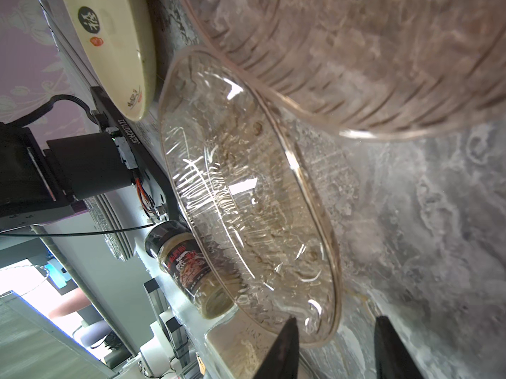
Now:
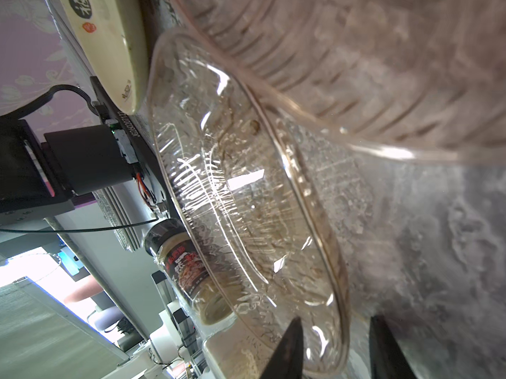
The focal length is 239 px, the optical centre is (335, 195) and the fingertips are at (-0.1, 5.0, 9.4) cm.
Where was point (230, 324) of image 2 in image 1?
[230, 317]
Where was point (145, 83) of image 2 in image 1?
[155, 92]
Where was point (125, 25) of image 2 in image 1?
[140, 41]
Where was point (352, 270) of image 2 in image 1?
[343, 249]
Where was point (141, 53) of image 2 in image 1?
[151, 65]
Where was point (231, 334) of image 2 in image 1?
[230, 326]
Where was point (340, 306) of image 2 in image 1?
[333, 284]
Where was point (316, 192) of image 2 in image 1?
[313, 182]
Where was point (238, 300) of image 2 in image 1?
[238, 292]
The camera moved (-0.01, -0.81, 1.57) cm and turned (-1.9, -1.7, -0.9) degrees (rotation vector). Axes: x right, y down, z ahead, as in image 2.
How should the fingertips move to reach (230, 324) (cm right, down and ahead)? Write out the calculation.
Match in image 1: (230, 317)
Lens distortion: small
Corrected for the turn = (230, 317) rotated by (1.9, 1.7, 0.9) degrees = (238, 304)
Shift in y = 304 - 324 = -20 px
Pixels from centre = 304 - 195 = 109 px
Depth = (focal length × move down - pixels from centre × move ahead) / shift = (239 × (-0.81) - 109 × 1.57) / (-20) = (-193.59 - 171.13) / (-20) = -364.72 / (-20) = 18.2 cm
Right of the camera ≈ -8.0 cm
Down from the camera ≈ 9.3 cm
Offset = (right, down, depth) - fingertips = (-8.0, 9.3, 18.2) - (-0.1, 5.0, 9.4) = (-7.9, 4.3, 8.8) cm
Between the fingers? no
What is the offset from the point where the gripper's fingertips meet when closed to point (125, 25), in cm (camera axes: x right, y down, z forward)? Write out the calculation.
Match in image 1: (140, 41)
Lens distortion: small
Corrected for the turn = (140, 41) rotated by (1.9, 1.7, 0.9) degrees = (150, 30)
Shift in x = 150 - 125 = 25 px
Pixels from centre = 150 - 335 = -185 px
Depth = (focal length × move right - pixels from centre × move ahead) / shift = (239 × (-0.01) - (-185) × 1.57) / 25 = (-2.39 - (-290.45)) / 25 = 288.06 / 25 = 11.5 cm
Right of the camera ≈ -10.2 cm
Down from the camera ≈ -7.7 cm
Offset = (right, down, depth) - fingertips = (-10.2, -7.7, 11.5) - (-0.1, 5.0, 9.4) = (-10.1, -12.7, 2.1) cm
Between the fingers? no
